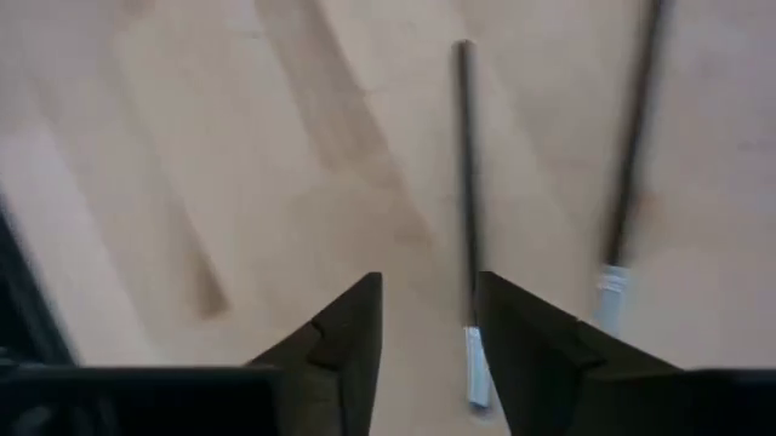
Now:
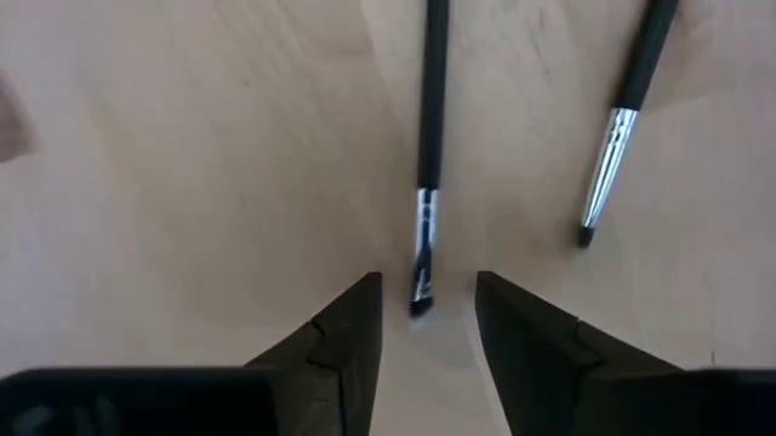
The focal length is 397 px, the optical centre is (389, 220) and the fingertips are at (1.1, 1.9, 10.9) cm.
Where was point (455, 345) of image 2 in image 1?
out of view
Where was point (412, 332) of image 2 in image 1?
[476, 427]
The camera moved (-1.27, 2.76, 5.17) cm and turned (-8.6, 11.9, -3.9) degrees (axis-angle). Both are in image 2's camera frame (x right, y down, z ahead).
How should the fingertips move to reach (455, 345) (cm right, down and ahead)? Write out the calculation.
Match in image 1: out of view, so can't triangulate
Depth ≈ 11.9 cm
Right of the camera = (x − centre x) × depth ÷ focal length = (455 − 389) × 11.9 ÷ 397 = 2.0 cm
Down from the camera = (y − centre y) × depth ÷ focal length = (345 − 220) × 11.9 ÷ 397 = 3.7 cm
From the fingertips = (right, down, depth) − fingertips = (2.0, 3.7, 11.9) − (1.1, 1.9, 10.9) = (0.9, 1.8, 1.0) cm
Between the fingers? no
